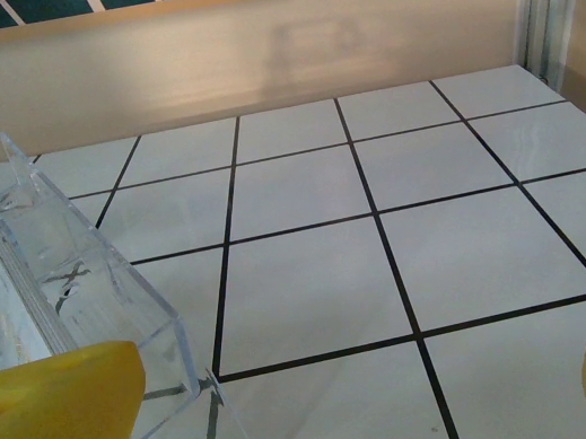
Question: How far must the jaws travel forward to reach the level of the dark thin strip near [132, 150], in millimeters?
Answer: About 328 mm, forward only.

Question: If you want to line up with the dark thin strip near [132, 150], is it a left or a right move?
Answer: My answer: left.

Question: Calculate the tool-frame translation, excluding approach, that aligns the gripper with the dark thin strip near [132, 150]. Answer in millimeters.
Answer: Go 209 mm to the left and 75 mm down.

